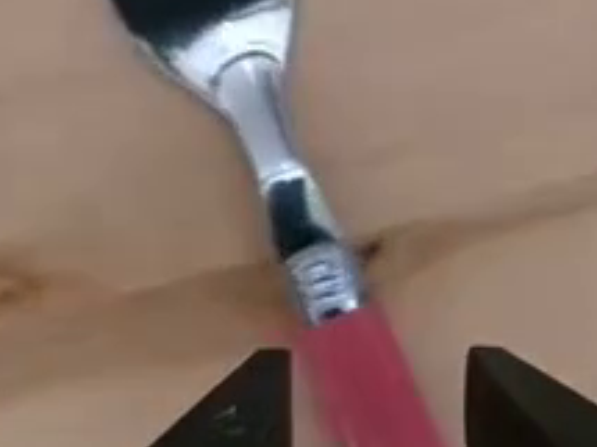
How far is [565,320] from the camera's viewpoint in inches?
6.08

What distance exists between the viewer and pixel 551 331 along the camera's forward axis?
15.4 centimetres

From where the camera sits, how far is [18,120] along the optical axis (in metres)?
0.143

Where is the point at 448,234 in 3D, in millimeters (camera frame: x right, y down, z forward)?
(25, 2, 151)

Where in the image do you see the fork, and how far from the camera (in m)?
[223, 37], 0.143 m

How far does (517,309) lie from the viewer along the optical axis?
153 millimetres

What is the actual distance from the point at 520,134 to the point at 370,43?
29mm

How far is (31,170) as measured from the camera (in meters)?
0.144

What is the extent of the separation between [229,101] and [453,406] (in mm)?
64

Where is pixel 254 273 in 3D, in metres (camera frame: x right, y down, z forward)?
(-0.007, 0.008, 0.149)

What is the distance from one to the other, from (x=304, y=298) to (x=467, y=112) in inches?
1.60

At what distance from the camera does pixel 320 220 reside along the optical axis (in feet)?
0.470

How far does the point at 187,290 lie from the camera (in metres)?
0.148

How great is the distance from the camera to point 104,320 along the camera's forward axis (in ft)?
0.485
